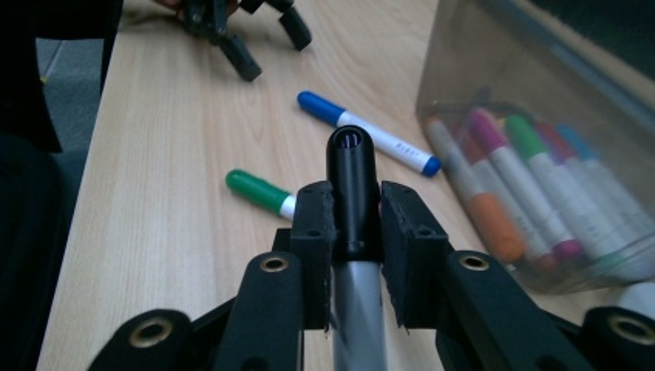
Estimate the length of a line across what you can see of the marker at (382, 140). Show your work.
True size ≈ 13.3 cm
Endpoints: (298, 95), (437, 170)
Size in the image = √((437 − 298)² + (170 − 95)²) = 158 px
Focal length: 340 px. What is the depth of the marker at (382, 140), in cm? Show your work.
Distance from the camera = focal length × true size / size in the image = 340 × 13.3 / 158 = 28.6 cm
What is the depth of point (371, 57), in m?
0.375
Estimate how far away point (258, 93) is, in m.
0.313
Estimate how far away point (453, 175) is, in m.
0.254
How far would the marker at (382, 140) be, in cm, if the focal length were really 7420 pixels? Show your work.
Distance from the camera = focal length × true size / size in the image = 7420 × 13.3 / 158 = 624.6 cm
